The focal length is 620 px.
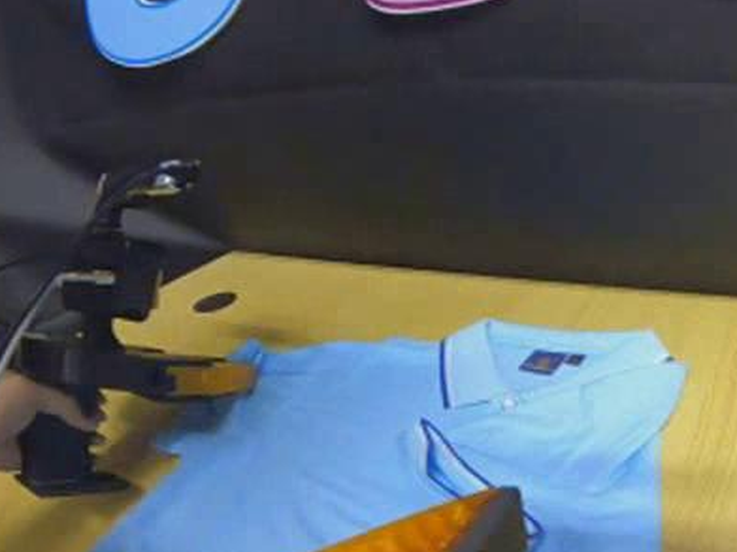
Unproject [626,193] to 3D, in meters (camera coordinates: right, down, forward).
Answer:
(0.211, -0.079, 0.458)

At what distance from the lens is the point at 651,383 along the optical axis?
397 millimetres

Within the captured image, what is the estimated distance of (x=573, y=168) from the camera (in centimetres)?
47.0

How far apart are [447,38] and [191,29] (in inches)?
13.05

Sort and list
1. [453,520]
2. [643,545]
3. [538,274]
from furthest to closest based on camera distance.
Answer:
[538,274] → [643,545] → [453,520]

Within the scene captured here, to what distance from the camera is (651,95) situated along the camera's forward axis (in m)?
0.386

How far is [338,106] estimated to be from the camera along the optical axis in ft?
1.864

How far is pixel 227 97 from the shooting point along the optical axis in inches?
25.40

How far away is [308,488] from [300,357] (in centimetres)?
16.6

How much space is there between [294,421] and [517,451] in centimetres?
17.7

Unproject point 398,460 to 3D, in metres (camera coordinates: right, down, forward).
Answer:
(0.012, 0.135, 0.386)

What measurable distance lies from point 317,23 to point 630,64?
0.958 ft

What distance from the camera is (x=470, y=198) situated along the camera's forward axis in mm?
556

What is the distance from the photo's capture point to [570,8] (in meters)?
0.377

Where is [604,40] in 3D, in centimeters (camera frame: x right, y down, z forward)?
(15.4, -19.4, 37.8)

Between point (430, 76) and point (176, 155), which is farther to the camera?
point (176, 155)

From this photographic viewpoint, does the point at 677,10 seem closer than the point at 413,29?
Yes

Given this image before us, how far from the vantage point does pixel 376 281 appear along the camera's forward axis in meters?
0.682

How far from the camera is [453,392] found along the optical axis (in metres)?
0.434

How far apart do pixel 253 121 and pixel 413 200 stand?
21.7 cm

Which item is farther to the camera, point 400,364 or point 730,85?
point 400,364

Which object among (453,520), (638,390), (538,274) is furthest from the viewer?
(538,274)

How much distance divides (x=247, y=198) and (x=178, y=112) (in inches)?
5.94
